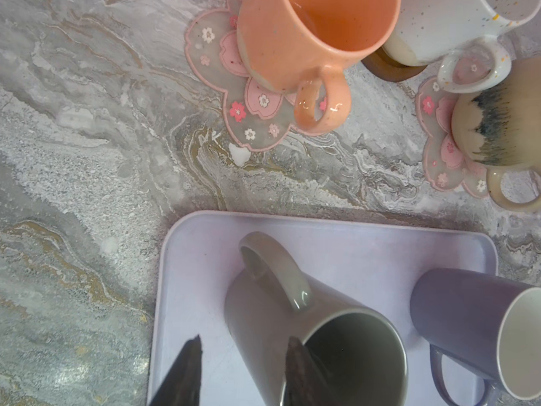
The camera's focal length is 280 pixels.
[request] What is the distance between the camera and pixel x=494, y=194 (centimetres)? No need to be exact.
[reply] 33 cm
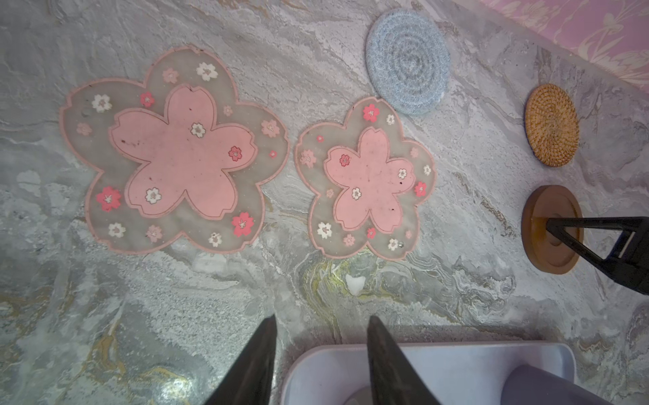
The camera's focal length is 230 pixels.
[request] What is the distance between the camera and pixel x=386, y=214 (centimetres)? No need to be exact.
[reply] 23 cm
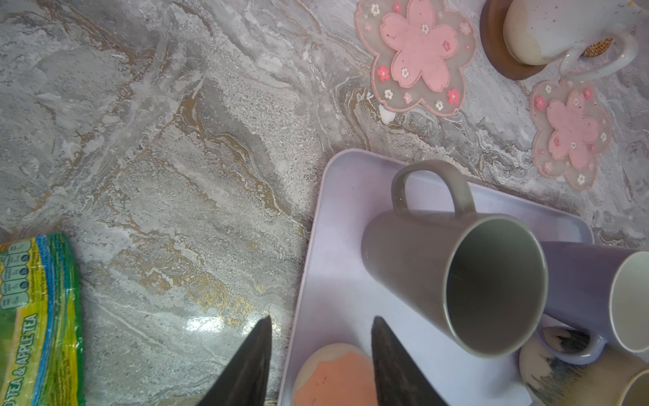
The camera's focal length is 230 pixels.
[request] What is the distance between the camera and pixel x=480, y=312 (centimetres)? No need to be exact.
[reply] 16 cm
